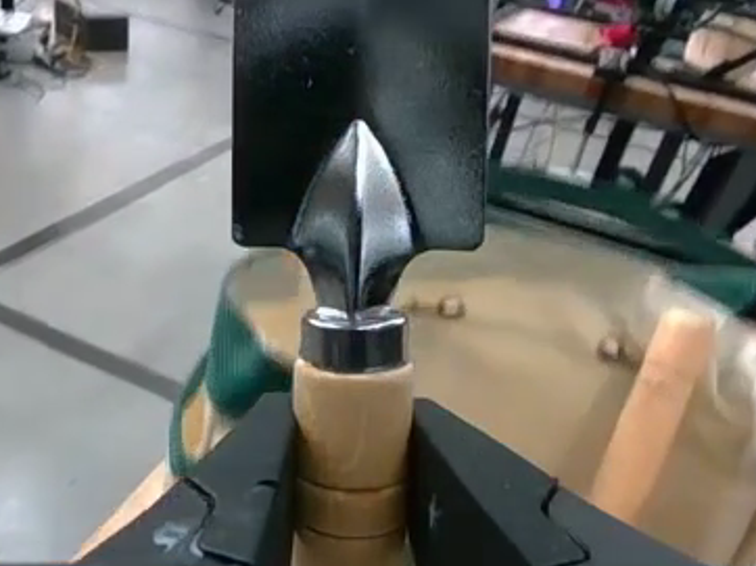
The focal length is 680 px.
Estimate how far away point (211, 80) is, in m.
3.876
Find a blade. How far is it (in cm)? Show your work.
Location: (362, 13)
Endpoints: (234, 96), (485, 96)
Size in pixels = 485 - 234 = 251 px
True size ≈ 3.6 cm
Depth = focal length · true size / size in pixels = 680 · 3.6 / 251 = 9.8 cm
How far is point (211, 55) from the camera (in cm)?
427.5
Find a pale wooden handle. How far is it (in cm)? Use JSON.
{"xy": [353, 408], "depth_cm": 9.4}
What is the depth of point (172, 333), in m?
1.867
